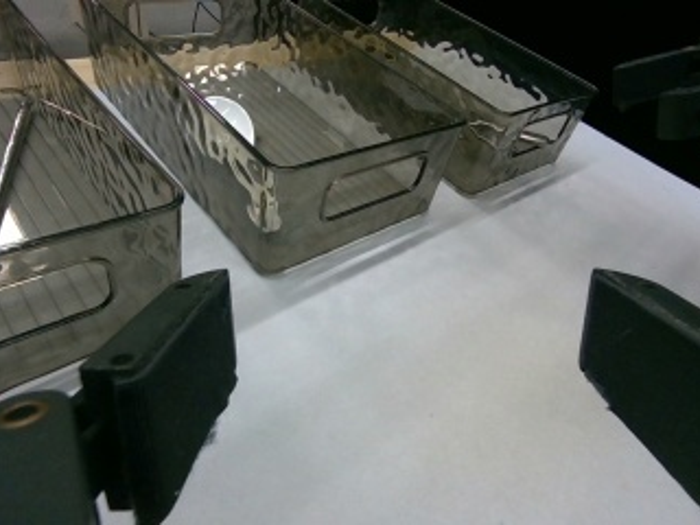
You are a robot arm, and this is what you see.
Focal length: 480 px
| point-to-point distance point x=637, y=491–point x=193, y=344 (cm) | 24.6 |
| 3D distance between point x=219, y=158 and point x=191, y=348 (cm) | 20.7 |
| greater camera distance (point x=637, y=491, point x=193, y=344) | point x=637, y=491 |
